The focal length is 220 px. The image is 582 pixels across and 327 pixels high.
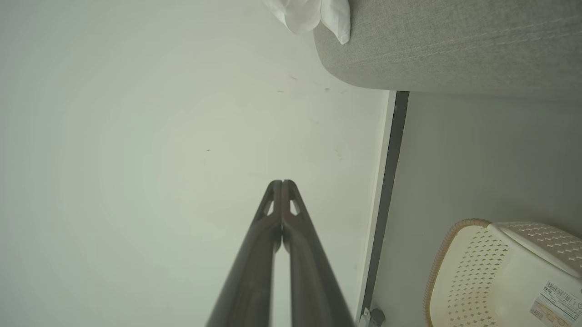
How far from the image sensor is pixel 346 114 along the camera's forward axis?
647 mm

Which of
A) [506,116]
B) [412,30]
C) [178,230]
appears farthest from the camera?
[178,230]

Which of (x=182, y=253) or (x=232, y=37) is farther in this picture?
(x=182, y=253)

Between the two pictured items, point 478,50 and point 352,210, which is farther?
point 352,210

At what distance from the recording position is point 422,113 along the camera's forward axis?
61.2 centimetres

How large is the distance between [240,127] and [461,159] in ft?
1.840

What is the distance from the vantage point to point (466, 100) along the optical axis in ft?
1.555

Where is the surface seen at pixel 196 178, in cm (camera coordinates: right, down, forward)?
(-28.3, -0.5, 66.9)

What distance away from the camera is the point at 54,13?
0.463 metres

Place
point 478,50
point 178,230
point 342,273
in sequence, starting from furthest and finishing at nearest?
point 342,273 > point 178,230 > point 478,50

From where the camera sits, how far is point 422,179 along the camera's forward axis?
0.635m

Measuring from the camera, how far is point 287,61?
570 mm

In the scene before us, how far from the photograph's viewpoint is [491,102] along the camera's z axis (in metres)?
0.420

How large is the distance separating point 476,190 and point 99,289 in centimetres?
122.8

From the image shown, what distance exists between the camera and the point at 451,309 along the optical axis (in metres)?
0.455

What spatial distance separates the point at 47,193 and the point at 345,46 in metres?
0.883

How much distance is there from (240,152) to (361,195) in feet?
1.417

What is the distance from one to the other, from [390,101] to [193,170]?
0.614 metres

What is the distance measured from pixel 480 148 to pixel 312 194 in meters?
0.453

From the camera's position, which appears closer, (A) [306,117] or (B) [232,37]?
(B) [232,37]

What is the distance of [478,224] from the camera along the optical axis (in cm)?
34.7

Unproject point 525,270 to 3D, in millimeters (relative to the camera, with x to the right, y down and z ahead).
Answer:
(445, 173, 388)

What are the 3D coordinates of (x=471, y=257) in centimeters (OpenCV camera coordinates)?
(34.5, 14.9, 40.5)
